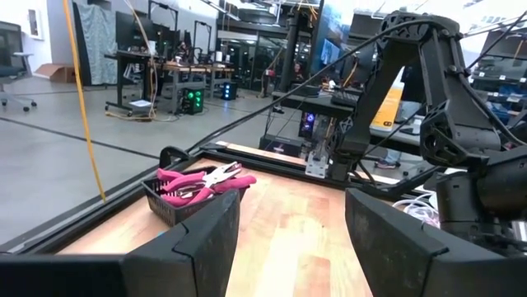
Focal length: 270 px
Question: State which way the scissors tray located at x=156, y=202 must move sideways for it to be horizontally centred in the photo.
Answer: right

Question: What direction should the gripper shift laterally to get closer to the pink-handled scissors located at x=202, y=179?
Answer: left

